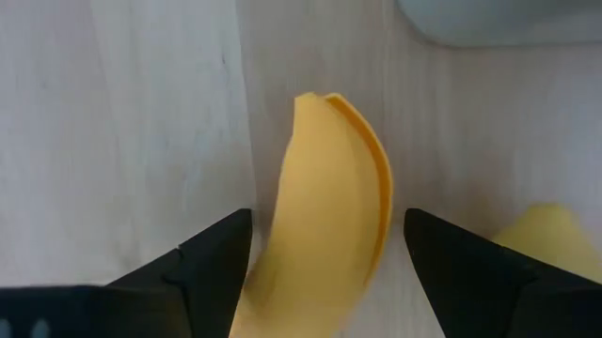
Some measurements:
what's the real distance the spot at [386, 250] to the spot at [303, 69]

71 mm

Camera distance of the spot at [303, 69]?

100 mm

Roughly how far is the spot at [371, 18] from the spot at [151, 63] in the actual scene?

73 mm

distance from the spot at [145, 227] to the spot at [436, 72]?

115 mm

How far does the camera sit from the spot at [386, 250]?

113 mm

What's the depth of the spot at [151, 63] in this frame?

99 mm

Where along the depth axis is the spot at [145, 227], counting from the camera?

110 mm

